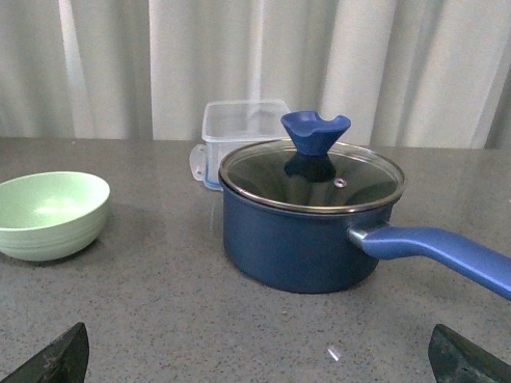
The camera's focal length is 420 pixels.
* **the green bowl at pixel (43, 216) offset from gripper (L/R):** 21.1 cm left.
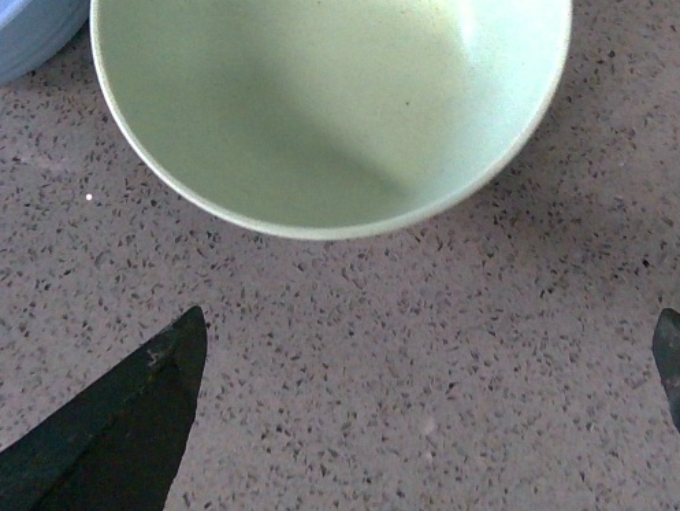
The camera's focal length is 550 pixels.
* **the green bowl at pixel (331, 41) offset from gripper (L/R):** 2.4 cm left.
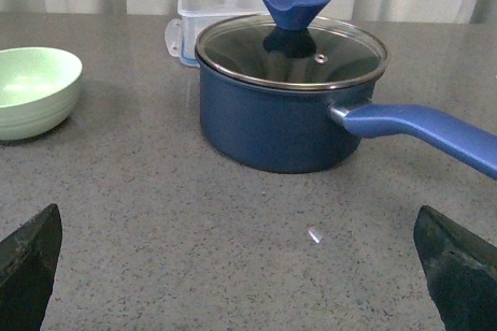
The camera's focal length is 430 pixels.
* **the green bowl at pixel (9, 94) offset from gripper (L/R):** 21.6 cm left.
